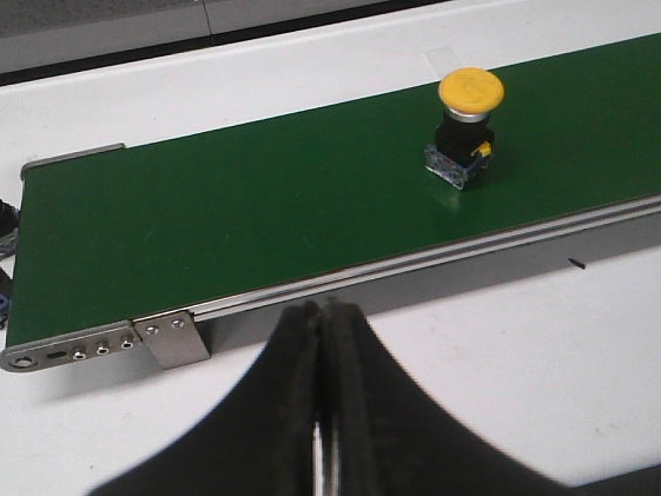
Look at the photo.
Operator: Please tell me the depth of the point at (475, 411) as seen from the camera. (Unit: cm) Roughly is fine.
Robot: Maybe 38cm.
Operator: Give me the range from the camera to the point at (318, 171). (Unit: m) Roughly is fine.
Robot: Close to 0.41m.
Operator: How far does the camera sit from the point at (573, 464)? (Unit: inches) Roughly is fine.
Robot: The camera is 14in from the point at (573, 464).
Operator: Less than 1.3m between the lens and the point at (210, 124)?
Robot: yes
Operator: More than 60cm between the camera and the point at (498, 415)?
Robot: no
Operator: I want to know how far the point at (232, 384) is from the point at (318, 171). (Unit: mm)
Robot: 159mm
